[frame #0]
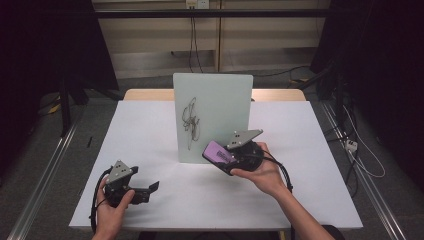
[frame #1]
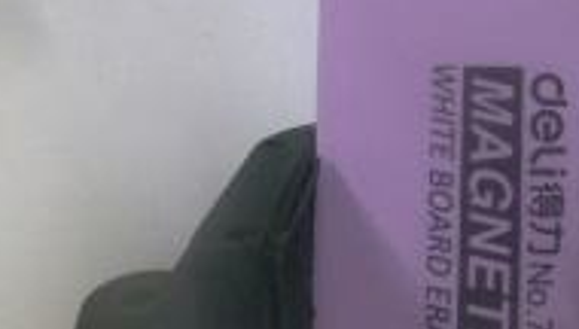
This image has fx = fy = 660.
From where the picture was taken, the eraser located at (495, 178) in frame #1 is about 3.0 in away.
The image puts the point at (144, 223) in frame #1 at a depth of 8.2 in.
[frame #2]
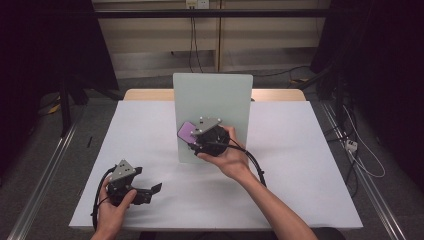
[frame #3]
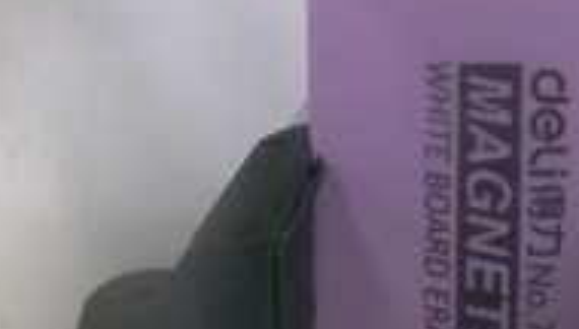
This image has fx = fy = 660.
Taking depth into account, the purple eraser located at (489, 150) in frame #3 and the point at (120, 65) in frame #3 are 7.5 in apart.
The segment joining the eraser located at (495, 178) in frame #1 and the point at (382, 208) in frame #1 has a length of 0.6 in.
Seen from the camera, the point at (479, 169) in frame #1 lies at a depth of 3.1 in.
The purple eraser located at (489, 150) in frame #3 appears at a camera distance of 3.0 in.
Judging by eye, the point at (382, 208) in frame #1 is 3.2 in from the camera.
